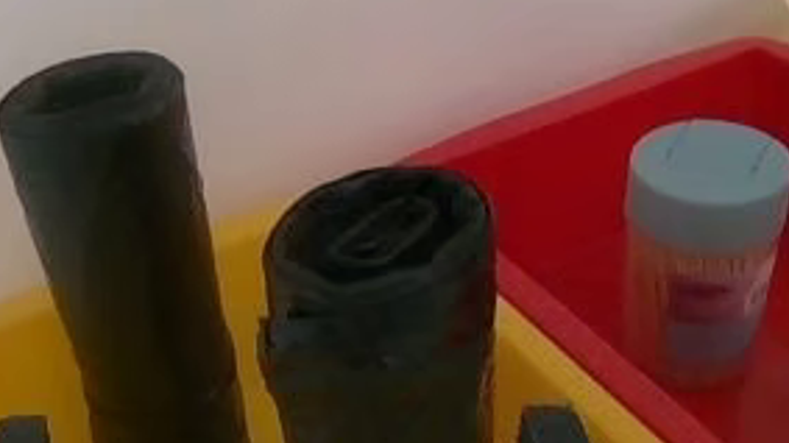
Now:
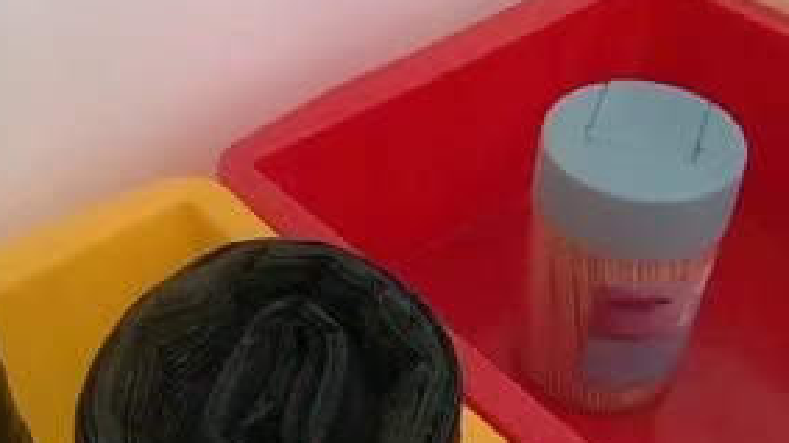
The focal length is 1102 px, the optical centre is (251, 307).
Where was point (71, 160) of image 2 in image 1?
[273, 167]
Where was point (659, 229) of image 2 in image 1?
[716, 227]
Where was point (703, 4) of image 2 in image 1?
out of view
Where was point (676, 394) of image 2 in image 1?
[748, 380]
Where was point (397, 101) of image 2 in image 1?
[528, 135]
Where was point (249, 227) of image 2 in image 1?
hidden
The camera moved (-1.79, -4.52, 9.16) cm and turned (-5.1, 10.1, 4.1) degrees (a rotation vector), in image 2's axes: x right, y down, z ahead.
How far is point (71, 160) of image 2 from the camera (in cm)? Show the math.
Match in image 1: (273, 167)
Lens distortion: small
Without the rotation = (273, 167) rotated by (5.1, -10.1, -4.1) degrees = (62, 69)
Disparity in y = 69 - 160 = -91 px
Pixels from centre = 69 - 307 = -238 px
Depth = (focal length · move down - pixels from centre · move ahead) / disparity = (1102 · (-4.52) - (-238) · 9.16) / (-91) = (-4981.04 - (-2180.08)) / (-91) = -2800.96 / (-91) = 30.8 cm
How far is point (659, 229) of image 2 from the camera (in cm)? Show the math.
Match in image 1: (716, 227)
Lens distortion: small
Without the rotation = (716, 227) rotated by (5.1, -10.1, -4.1) degrees = (495, 110)
Disparity in x = 495 - 659 = -164 px
Pixels from centre = 495 - 251 = 244 px
Depth = (focal length · move right - pixels from centre · move ahead) / disparity = (1102 · (-1.79) - 244 · 9.16) / (-164) = (-1972.58 - 2235.04) / (-164) = -4207.62 / (-164) = 25.7 cm
